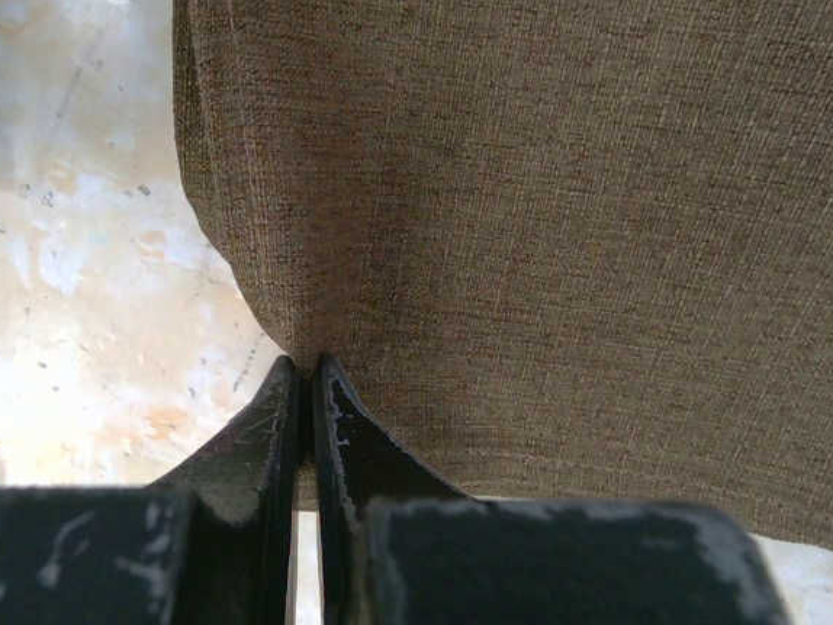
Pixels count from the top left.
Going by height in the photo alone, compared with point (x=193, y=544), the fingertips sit higher.
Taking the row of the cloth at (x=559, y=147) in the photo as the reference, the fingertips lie below it.
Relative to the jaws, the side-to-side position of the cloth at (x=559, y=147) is 2 inches to the right.
